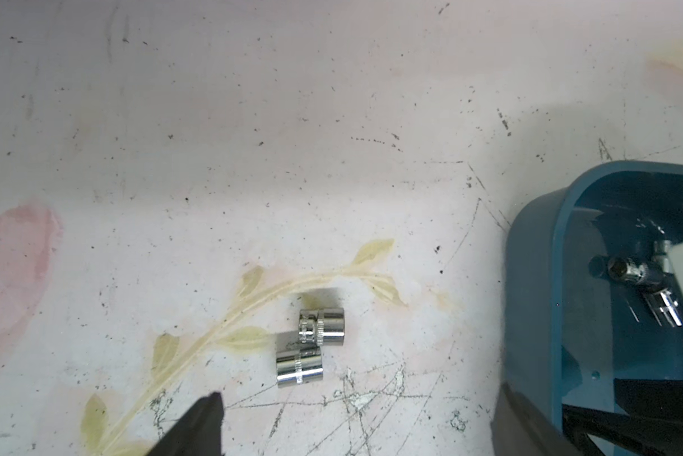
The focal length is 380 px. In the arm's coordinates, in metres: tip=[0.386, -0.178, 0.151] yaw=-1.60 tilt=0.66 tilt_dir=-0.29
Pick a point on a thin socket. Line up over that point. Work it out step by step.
Thin socket: pixel (321, 328)
Where the gripper would land: (319, 338)
Offset right in the picture ≈ 0.001 m
Offset up in the picture ≈ 0.005 m
Picture right, in the arm's axes = (cos(yaw), sin(yaw)) = (cos(-1.60), sin(-1.60)) = (-0.029, -1.000)
Picture up, in the arm's axes = (-sin(yaw), cos(yaw)) = (1.000, -0.029)
Move = offset right · picture right + offset up · picture up = 0.001 · (-0.029, -1.000) + 0.005 · (1.000, -0.029) = (0.005, -0.001) m
New position = tip + move = (0.386, -0.178) + (0.005, -0.001) = (0.391, -0.179) m
Length of the move = √(0.005² + (-0.001)²) = 0.005 m
Lined up before the move (within 0.02 m)? 0.005 < 0.02, so yes
